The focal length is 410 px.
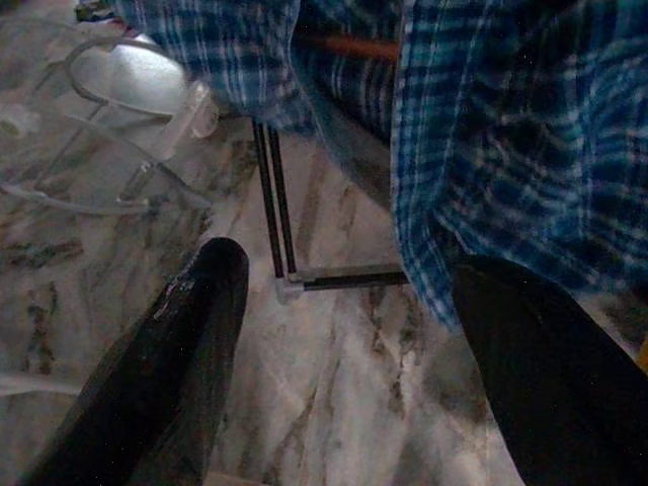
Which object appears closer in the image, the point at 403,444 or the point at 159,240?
the point at 403,444

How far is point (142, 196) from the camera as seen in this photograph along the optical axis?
1.02 metres

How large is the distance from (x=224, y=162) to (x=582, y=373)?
1.09 m

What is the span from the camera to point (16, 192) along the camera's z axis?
1.03 metres

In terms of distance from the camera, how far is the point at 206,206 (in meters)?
0.98

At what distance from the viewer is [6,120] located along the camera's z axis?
2.635ft

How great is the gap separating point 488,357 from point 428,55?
8.0 cm

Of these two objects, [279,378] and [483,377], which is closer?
[483,377]

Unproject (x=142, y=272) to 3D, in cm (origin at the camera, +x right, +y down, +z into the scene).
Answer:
(-40.5, 6.6, 89.5)

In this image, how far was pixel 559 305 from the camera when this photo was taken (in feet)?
0.23

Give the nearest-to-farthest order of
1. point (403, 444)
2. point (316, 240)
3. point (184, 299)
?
point (184, 299)
point (403, 444)
point (316, 240)

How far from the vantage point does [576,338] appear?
0.07 m

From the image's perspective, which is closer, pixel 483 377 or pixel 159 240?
pixel 483 377

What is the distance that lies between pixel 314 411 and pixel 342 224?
41.5 centimetres

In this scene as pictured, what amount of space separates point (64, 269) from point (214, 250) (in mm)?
996

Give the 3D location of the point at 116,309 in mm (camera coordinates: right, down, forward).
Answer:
(-437, 138, 848)

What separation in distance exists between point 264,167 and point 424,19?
1.971 feet

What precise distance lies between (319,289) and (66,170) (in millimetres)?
790

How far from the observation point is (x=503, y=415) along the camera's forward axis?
3.16 inches

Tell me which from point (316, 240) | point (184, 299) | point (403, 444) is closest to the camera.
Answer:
point (184, 299)

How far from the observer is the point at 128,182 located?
1.05 metres

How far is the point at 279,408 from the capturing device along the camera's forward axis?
0.72 meters

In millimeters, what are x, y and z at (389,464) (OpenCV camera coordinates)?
(100, 357, 657)
